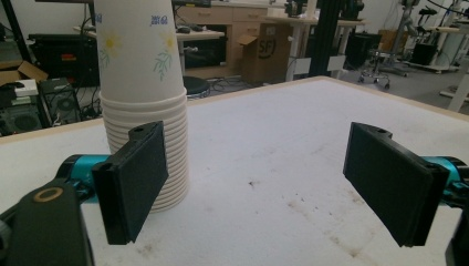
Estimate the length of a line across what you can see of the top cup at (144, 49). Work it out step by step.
True size ≈ 5.7 cm
Edge pixels: (99, 53), (177, 47)
Size in the image = √((177 - 99)² + (53 - 47)²) = 78 px
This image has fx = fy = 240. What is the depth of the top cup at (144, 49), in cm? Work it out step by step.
Distance = focal length × true size / size in the image = 240 × 5.7 / 78 = 17.5 cm
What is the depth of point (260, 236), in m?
0.214
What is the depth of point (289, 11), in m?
2.419
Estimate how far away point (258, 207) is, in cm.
24.5
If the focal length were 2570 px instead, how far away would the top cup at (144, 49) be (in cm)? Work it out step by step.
Distance = focal length × true size / size in the image = 2570 × 5.7 / 78 = 187.8 cm
